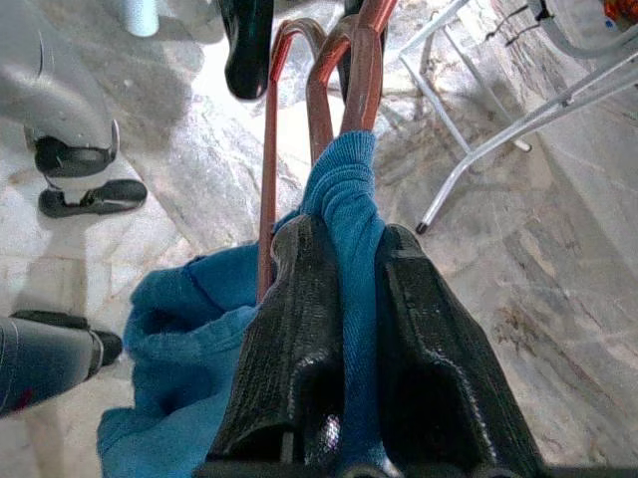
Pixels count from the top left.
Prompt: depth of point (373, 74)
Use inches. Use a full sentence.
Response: Point (373, 74) appears at a camera distance of 3.9 inches.

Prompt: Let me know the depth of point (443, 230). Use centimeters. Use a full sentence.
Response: The z-distance from the camera to point (443, 230) is 110.5 centimeters.

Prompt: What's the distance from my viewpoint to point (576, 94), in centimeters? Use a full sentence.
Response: Point (576, 94) has a depth from the camera of 88.6 centimeters.

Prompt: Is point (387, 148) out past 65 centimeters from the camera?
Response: Yes.

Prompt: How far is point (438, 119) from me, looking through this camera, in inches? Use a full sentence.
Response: In camera coordinates, point (438, 119) has a depth of 47.0 inches.

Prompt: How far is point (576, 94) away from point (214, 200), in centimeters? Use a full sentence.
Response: Going straight from point (576, 94) to point (214, 200) covers 83.1 centimeters.

